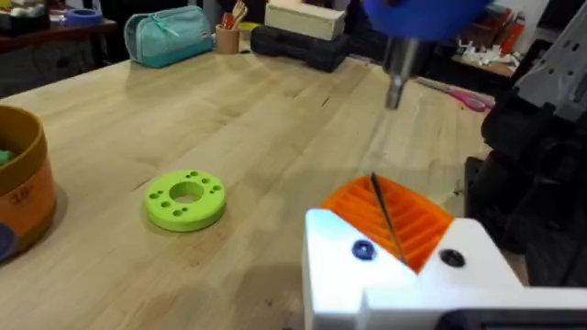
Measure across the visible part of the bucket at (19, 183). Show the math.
Actual size ≈ 12.5 cm
Opposite edges: (28, 112), (28, 247)
Size in pixels = 247 − 112 = 135 px
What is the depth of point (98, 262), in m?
0.305
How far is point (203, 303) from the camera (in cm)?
28.7
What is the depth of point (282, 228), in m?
0.371
